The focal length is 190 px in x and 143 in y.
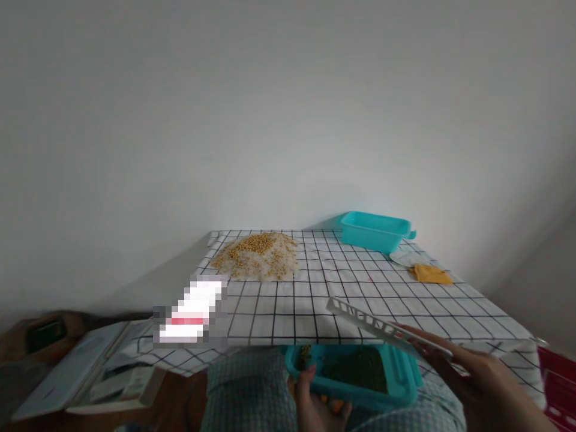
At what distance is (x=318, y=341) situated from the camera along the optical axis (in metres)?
0.315

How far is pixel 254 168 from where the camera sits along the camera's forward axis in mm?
679

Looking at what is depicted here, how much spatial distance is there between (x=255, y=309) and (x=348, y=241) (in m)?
0.381

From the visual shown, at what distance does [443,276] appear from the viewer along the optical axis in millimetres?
454

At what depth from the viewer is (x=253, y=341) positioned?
12.48 inches

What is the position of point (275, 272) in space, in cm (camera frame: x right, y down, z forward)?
(-3.1, 18.7, 46.8)

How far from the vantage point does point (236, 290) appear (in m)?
0.418

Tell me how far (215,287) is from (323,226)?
1.447 ft

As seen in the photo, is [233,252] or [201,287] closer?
[201,287]

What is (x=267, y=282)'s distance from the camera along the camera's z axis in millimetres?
441

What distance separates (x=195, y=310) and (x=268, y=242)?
0.271 m

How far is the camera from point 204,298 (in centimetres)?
40.0

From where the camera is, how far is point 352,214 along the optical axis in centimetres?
65.0

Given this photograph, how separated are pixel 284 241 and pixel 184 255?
1.507 ft

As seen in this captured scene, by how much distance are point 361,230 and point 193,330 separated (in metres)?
0.498

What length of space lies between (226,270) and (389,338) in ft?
1.220

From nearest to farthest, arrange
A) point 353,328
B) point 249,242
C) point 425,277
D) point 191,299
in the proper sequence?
point 353,328, point 191,299, point 425,277, point 249,242

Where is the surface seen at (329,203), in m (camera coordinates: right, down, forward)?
(0.148, -0.060, 0.674)

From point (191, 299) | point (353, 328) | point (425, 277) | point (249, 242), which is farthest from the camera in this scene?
point (249, 242)

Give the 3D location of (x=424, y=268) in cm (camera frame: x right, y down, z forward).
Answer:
(34.9, 17.8, 47.9)

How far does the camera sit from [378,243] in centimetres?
56.2

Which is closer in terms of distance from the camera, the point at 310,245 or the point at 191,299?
the point at 191,299

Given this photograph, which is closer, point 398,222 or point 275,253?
point 275,253
